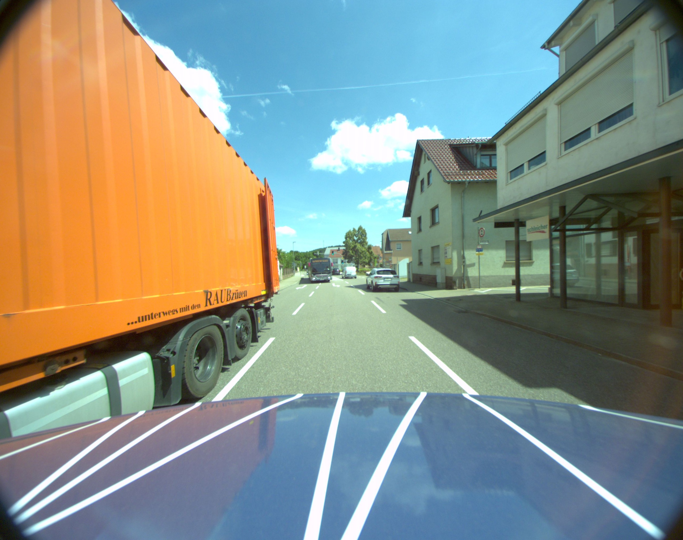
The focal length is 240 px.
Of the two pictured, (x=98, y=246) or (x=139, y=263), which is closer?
(x=98, y=246)

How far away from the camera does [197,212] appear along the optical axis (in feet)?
10.6

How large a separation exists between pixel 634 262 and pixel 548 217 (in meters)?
2.55

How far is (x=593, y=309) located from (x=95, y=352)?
12114 mm

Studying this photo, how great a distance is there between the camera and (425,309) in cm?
986

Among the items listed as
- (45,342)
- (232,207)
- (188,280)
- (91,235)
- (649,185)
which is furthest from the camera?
(649,185)

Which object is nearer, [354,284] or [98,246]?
[98,246]

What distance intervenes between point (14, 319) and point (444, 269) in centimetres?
1726

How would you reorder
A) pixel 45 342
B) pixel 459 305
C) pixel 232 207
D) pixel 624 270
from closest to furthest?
pixel 45 342 → pixel 232 207 → pixel 624 270 → pixel 459 305

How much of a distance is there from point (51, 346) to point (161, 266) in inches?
44.4

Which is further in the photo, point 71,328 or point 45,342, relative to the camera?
point 71,328

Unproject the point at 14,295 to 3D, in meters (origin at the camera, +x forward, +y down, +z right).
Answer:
(1.36, 0.13, -1.86)

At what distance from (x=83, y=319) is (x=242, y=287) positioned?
9.56ft

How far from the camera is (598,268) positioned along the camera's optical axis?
377 inches

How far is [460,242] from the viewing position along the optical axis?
14979 millimetres

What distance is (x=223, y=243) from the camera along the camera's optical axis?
12.8 feet

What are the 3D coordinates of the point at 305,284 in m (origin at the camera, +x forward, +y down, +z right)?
(27.34, 1.39, -4.26)

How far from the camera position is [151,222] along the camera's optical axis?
2393 millimetres

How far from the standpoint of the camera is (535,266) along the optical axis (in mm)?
15002

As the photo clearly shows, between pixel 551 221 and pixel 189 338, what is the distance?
12270 mm

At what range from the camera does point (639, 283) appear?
271 inches

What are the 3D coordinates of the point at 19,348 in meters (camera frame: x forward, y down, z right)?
(1.36, 0.43, -1.83)

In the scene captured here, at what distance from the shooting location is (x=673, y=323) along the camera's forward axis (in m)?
6.10
